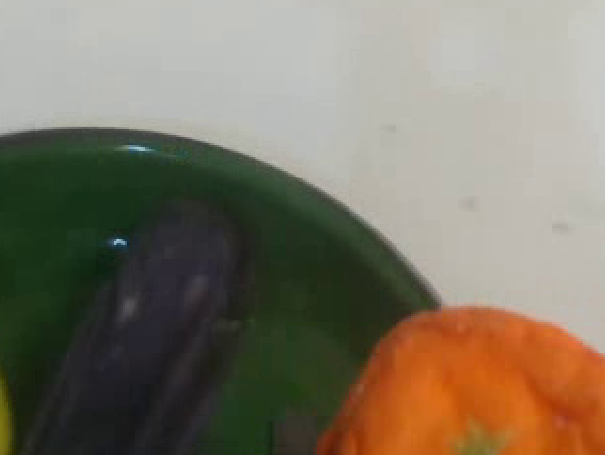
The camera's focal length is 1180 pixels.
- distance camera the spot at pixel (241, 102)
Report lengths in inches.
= 14.8
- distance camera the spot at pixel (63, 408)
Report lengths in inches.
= 11.5
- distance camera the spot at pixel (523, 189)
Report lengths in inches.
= 14.9
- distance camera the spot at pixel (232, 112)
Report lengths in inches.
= 14.8
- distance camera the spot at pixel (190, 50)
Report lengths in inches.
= 15.1
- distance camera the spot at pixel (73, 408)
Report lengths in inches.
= 11.5
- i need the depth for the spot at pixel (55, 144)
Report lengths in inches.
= 12.8
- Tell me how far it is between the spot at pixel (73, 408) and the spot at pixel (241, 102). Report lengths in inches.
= 4.9
